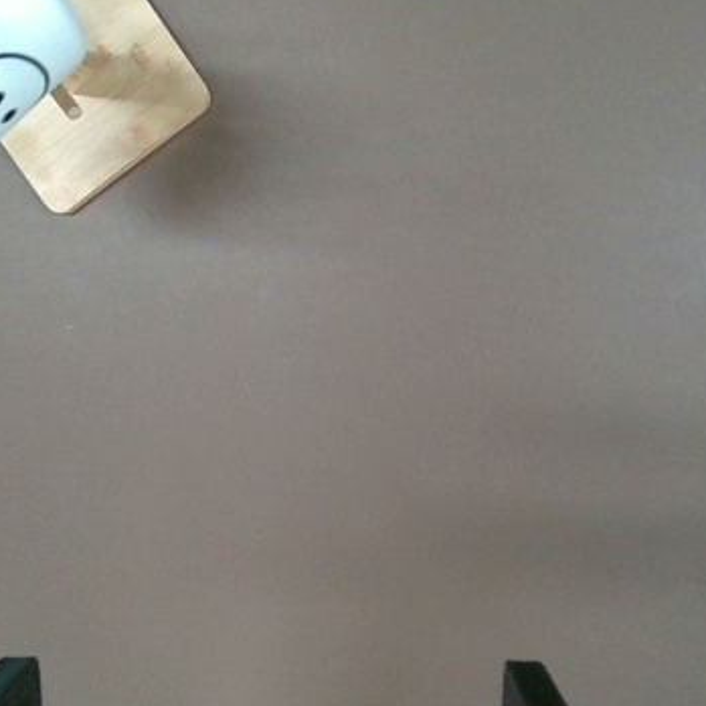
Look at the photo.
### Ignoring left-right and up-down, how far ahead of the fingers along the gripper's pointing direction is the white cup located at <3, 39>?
About 0.206 metres along the axis.

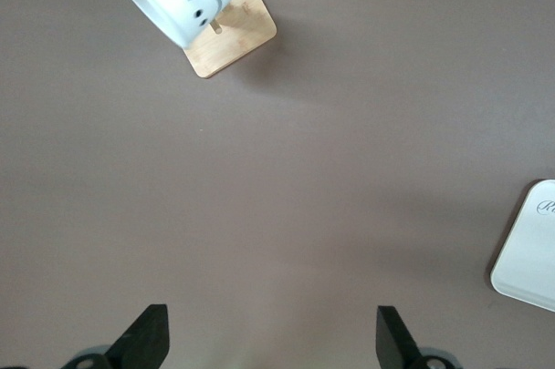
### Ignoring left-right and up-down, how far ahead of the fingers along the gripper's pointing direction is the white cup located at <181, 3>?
About 0.188 metres along the axis.

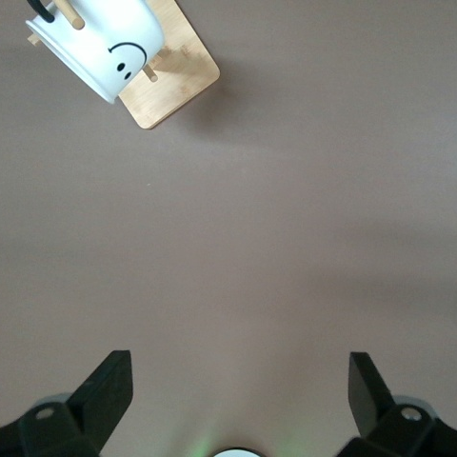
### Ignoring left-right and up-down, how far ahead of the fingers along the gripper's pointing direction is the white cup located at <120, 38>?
About 0.181 metres along the axis.

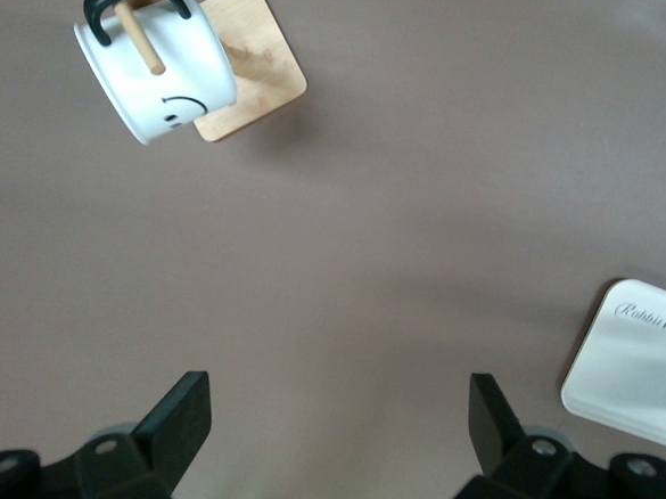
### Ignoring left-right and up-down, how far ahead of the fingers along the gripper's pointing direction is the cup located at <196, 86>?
About 0.176 metres along the axis.

